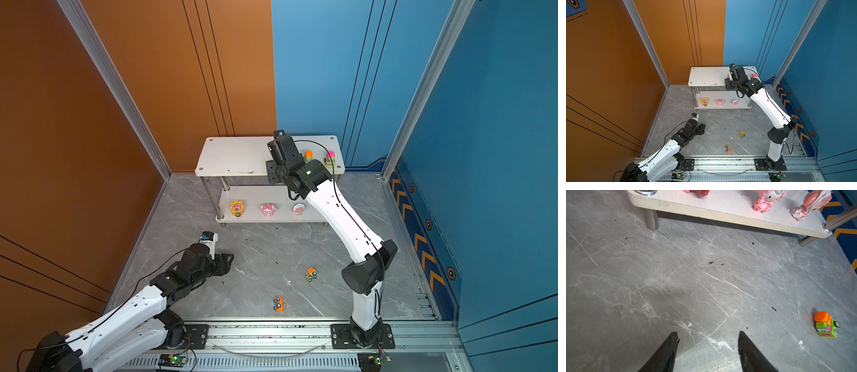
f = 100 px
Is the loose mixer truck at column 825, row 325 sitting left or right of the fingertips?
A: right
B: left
A
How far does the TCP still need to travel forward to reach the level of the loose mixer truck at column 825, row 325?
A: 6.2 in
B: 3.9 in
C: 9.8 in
B
